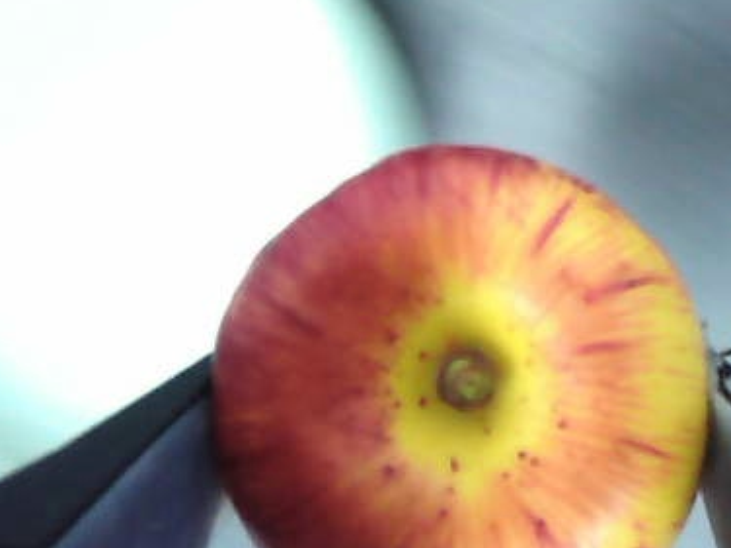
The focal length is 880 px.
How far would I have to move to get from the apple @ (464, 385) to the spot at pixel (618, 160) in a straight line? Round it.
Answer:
about 16 centimetres
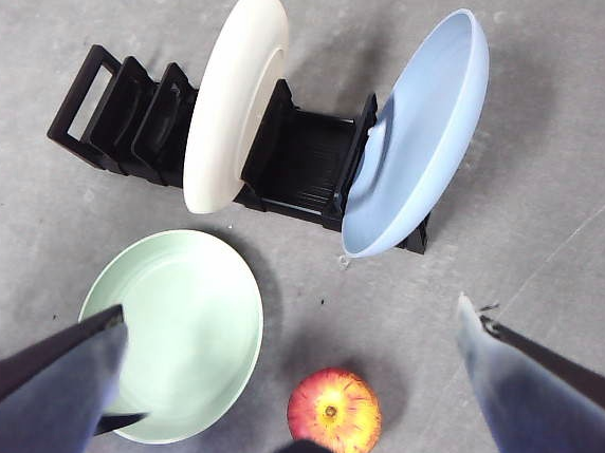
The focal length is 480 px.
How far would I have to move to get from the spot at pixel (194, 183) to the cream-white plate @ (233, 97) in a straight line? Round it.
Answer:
about 7 centimetres
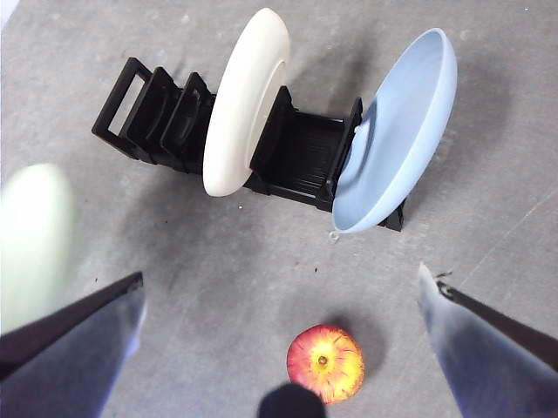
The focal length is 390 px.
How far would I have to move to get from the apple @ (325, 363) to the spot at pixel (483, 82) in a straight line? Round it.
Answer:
about 36 centimetres
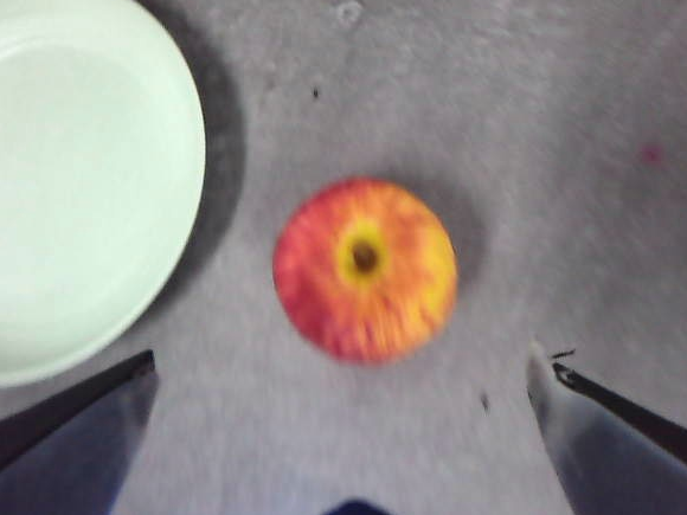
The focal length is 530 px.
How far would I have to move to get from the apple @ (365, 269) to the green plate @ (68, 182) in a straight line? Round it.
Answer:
about 18 centimetres
